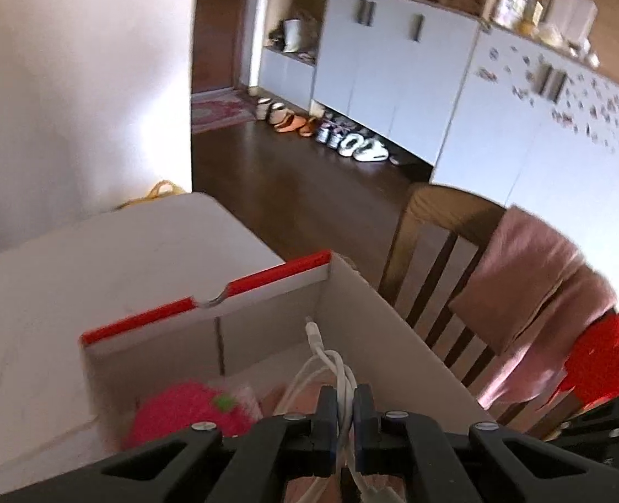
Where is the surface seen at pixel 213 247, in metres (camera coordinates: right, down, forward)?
(-0.115, -0.006, 0.485)

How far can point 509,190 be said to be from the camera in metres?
1.682

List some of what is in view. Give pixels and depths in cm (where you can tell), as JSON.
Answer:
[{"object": "white wall", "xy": [46, 68], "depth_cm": 84.5}, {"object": "coiled white cable", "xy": [327, 366]}, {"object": "box", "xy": [260, 283], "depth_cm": 30.5}]

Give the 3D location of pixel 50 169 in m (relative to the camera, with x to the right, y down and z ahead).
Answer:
(-0.752, -0.257, 1.012)

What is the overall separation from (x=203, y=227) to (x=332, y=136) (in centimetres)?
199.2

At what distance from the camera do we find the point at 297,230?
1.764 m

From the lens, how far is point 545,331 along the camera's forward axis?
49.3cm

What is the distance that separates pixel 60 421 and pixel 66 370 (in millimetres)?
53

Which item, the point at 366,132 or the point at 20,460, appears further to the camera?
the point at 366,132

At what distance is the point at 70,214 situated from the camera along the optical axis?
44.68 inches

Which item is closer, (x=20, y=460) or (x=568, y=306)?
(x=20, y=460)

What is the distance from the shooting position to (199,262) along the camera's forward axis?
0.463 meters

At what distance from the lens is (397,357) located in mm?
291

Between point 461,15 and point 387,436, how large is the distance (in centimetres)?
194.6

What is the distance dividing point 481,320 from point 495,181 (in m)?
1.334

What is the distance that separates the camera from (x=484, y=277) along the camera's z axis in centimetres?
57.7

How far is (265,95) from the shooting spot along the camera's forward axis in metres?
2.850

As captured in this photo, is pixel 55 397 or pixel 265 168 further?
pixel 265 168
